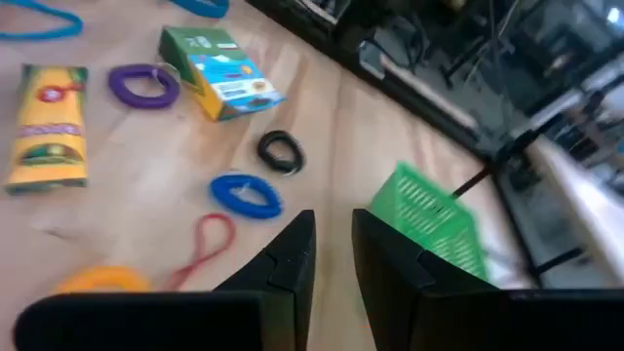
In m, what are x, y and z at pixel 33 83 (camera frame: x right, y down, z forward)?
(-0.174, -0.057, 0.197)

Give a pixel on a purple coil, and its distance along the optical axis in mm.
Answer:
(143, 83), 270 mm

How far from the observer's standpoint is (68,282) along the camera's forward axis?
0.162 m

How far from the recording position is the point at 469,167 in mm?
581

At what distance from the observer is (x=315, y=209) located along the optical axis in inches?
11.76

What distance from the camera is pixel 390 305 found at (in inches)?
2.86

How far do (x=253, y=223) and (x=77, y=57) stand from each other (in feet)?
0.630

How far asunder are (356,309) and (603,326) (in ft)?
0.782

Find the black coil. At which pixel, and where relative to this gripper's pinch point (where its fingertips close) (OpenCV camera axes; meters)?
[280, 151], offset (-0.042, -0.041, 0.208)

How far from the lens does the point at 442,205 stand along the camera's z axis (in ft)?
1.114

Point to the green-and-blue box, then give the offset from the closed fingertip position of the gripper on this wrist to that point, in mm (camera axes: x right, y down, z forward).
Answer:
(219,71), offset (-96, -113, 185)

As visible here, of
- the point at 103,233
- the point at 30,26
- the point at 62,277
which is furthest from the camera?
the point at 30,26

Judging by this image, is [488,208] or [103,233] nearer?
[103,233]

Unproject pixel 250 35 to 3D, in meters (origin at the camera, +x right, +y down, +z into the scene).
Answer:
(-0.082, -0.184, 0.421)

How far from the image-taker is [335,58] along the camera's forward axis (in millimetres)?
521

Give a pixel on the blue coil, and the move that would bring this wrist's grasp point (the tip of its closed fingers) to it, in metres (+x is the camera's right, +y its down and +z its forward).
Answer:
(247,195), offset (-0.064, -0.001, 0.153)

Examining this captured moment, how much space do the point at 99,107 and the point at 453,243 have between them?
347 millimetres

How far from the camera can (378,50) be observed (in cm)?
58.1

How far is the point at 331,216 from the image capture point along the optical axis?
0.995ft

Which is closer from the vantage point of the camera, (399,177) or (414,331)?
(414,331)

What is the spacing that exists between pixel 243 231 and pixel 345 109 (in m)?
0.263
